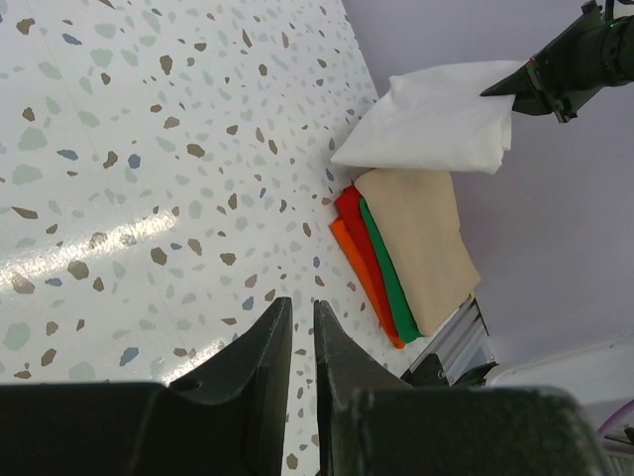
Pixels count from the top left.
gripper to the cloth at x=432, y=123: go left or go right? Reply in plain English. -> right
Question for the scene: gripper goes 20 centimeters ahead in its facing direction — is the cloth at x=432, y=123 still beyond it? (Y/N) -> Y
